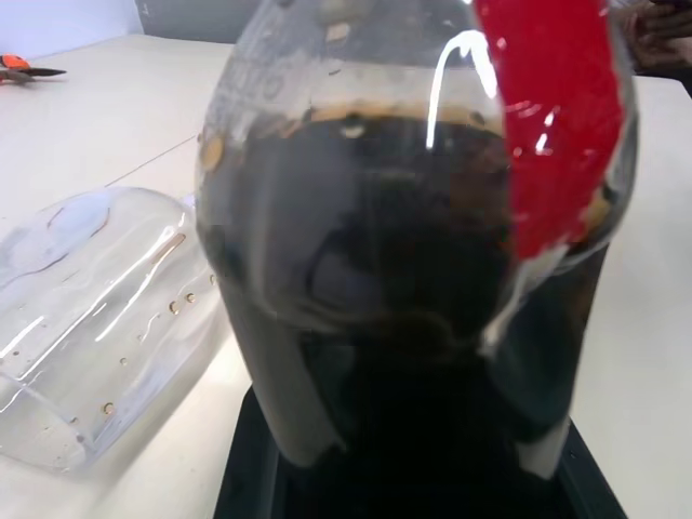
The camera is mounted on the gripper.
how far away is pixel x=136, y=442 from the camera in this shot About 5.9 in
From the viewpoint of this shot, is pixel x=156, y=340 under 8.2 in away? Yep
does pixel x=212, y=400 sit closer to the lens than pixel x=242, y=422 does Nope
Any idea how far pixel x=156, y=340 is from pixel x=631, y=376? About 7.3 in
